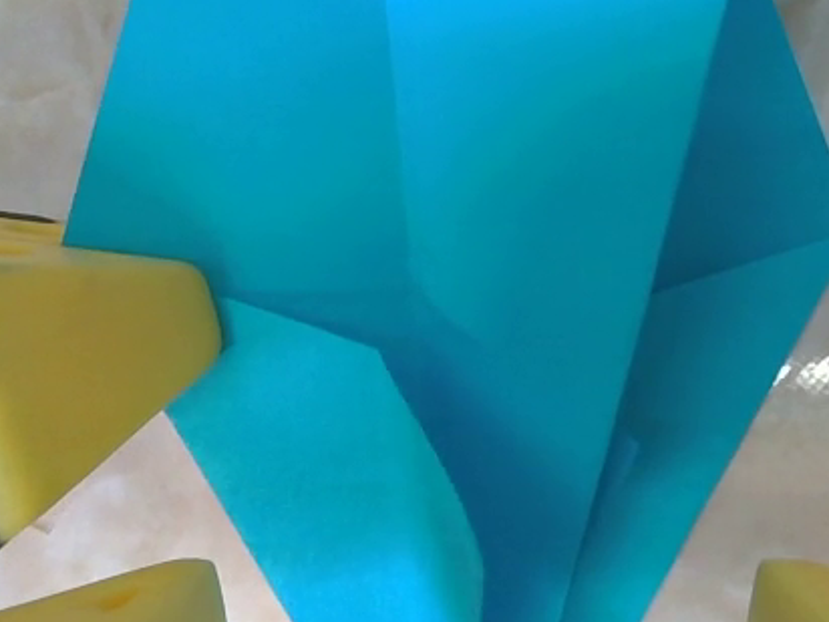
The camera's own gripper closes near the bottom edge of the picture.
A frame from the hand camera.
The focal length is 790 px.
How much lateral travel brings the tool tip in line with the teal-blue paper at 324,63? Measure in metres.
left: 0.020
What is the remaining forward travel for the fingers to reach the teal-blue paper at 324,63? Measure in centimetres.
3.0
